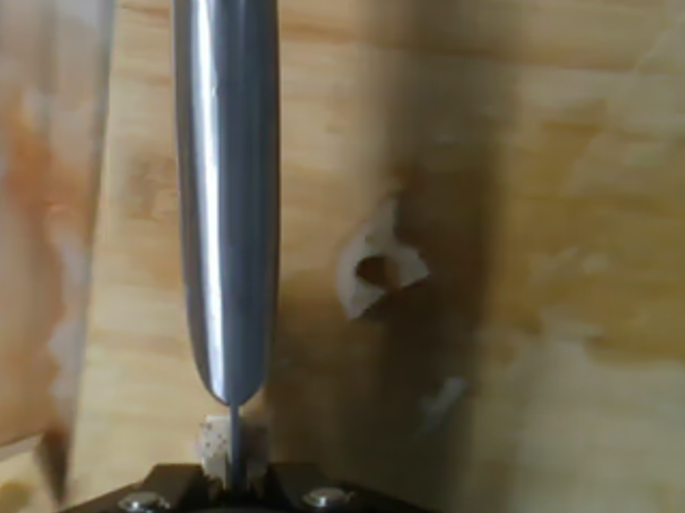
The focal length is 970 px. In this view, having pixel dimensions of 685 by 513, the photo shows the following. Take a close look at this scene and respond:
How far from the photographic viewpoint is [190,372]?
0.946 feet

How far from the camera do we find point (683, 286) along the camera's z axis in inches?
11.43

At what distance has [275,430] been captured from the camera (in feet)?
0.962

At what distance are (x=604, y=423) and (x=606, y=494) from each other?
2.2cm

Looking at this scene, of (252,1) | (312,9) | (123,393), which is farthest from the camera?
(123,393)

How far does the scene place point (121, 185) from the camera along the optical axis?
10.85 inches

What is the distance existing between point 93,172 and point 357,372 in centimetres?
10.0

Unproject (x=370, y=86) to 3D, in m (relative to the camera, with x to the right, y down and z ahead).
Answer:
(0.008, -0.048, 0.273)

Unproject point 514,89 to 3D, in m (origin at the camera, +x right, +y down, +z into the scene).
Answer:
(0.048, -0.047, 0.276)

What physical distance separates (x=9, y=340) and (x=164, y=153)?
0.272 feet

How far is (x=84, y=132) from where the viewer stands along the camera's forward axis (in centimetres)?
28.9

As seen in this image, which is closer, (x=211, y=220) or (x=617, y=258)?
(x=211, y=220)

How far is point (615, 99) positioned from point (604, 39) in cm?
1.7

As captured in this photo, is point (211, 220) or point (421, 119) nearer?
point (211, 220)

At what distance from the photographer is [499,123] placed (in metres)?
0.277

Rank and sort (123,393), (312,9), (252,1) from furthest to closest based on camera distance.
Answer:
1. (123,393)
2. (312,9)
3. (252,1)

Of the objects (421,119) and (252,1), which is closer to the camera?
(252,1)

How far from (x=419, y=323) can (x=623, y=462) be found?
0.074 m

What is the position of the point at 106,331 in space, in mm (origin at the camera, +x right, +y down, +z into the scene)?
(-70, 22, 285)

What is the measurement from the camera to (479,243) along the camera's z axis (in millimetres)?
285

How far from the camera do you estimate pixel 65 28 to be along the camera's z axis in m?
0.282

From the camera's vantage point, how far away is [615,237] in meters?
0.286
